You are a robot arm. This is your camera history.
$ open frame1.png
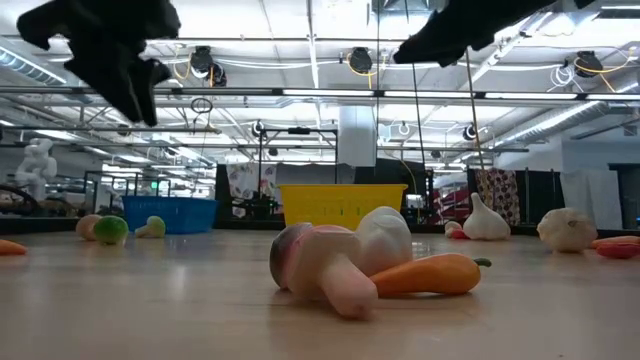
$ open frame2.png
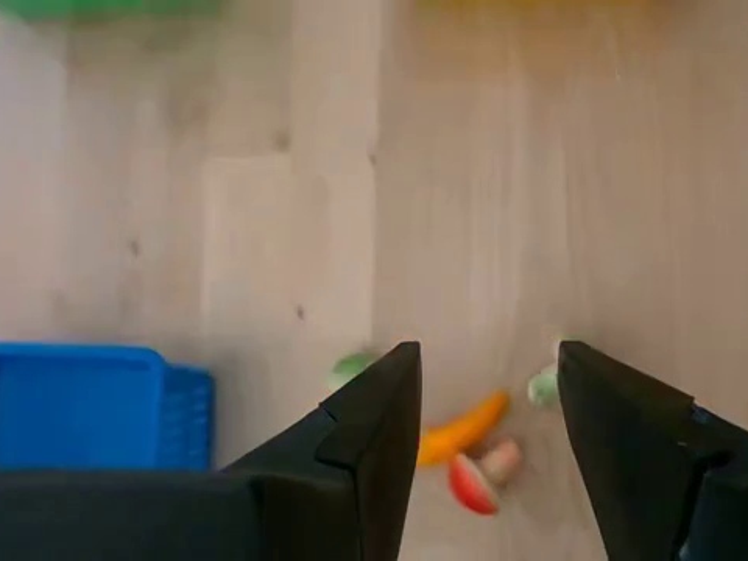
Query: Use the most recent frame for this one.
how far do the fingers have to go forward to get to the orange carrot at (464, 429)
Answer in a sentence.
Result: The orange carrot at (464, 429) is 91 millimetres ahead.
